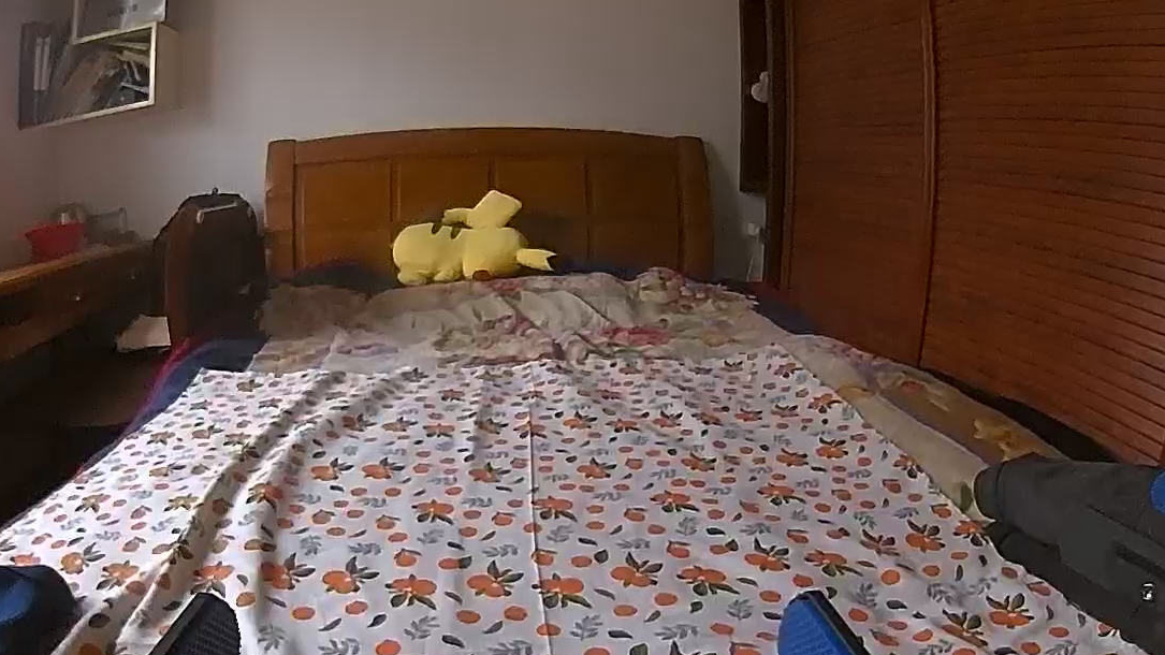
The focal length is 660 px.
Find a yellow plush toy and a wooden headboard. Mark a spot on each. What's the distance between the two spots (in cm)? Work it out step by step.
Yellow plush toy: pixel (474, 241), depth ~ 195.6 cm
Wooden headboard: pixel (606, 197), depth ~ 214.0 cm
Gap across the image ~ 48.2 cm
Depth gap = 214.0 - 195.6 = 18.4 cm
Distance = sqrt(gap across the image**2 + depth gap**2) = sqrt(48.2**2 + 18.4**2) = 51.6 cm
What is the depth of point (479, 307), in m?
1.781
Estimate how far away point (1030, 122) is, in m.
0.802
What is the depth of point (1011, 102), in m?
0.833
